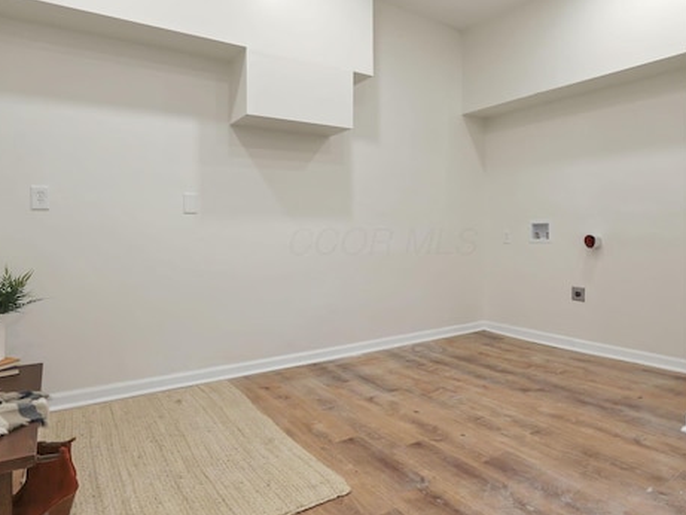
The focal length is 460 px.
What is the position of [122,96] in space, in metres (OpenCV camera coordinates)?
(-1.35, -1.00, 2.90)

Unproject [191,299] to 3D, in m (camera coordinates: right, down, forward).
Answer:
(-1.00, 0.28, 3.16)

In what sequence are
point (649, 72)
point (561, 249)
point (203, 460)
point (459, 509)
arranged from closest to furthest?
point (459, 509)
point (203, 460)
point (649, 72)
point (561, 249)

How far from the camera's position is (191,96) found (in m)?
3.10

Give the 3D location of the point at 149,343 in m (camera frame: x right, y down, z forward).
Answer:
(-1.22, 0.54, 3.04)

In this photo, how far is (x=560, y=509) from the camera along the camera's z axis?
1611 millimetres

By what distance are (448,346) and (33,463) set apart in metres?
3.13

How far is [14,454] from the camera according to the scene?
146cm

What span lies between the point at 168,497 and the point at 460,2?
13.4ft

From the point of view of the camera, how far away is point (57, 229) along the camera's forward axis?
9.08ft

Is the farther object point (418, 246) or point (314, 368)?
point (418, 246)

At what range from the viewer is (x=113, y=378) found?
9.65 feet

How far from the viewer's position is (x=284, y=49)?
3.04 m

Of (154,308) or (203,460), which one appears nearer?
(203,460)

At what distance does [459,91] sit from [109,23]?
3.02 meters

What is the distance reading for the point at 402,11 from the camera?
157 inches

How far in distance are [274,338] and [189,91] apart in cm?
182

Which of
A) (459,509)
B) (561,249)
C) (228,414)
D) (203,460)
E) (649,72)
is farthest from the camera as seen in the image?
(561,249)

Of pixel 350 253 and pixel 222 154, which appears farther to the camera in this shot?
pixel 350 253

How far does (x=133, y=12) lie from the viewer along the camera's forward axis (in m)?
2.59

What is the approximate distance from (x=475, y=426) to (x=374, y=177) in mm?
2255

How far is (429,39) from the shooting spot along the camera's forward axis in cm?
415

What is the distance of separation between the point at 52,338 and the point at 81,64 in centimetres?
160
